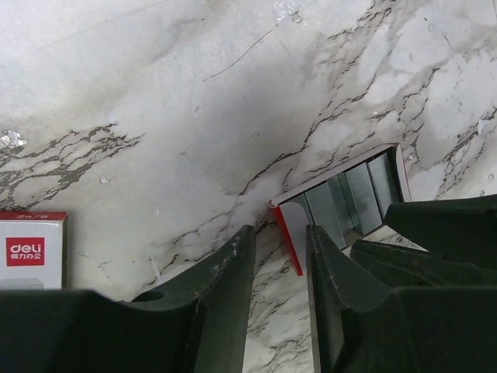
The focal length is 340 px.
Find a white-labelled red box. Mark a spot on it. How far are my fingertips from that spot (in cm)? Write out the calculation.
Where the fingertips would meet: pixel (281, 233), depth ≈ 14.9 cm
White-labelled red box: pixel (15, 240), depth ≈ 10.7 cm
Ahead = object depth − fingertip depth = 10.7 − 14.9 = -4.2 cm
Right of the fingertips ≈ -8.4 cm
Down from the fingertips ≈ -0.3 cm
Distance = √(ahead² + right² + down²) = √((-4.2)² + (-8.4)² + (-0.3)²) = 9.4 cm
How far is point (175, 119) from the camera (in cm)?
12.8
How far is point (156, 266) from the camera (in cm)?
13.9
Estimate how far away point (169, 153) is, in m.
0.13
